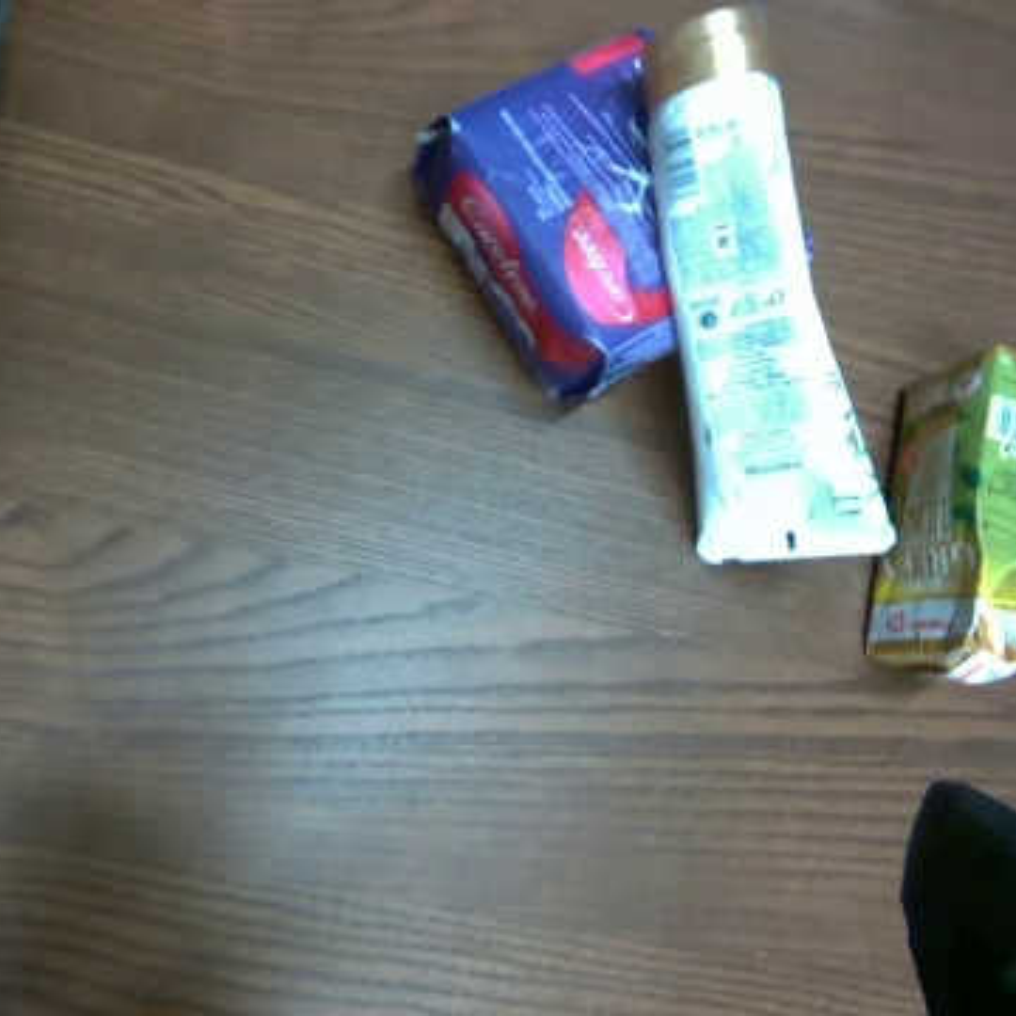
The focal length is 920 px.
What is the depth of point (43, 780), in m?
0.331
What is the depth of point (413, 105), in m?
0.425
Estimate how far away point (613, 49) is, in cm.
38.2
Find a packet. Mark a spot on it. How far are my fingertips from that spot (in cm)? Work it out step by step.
Where the fingertips would meet: at (402, 834), depth ≈ 9.5 cm
Packet: at (980, 450), depth ≈ 37.0 cm
Ahead = object depth − fingertip depth = 37.0 − 9.5 = 27.5 cm
Right of the fingertips ≈ 23.2 cm
Down from the fingertips ≈ -5.8 cm
Straight-line distance = √(ahead² + right² + down²) = √(27.5² + 23.2² + (-5.8)²) = 36.4 cm
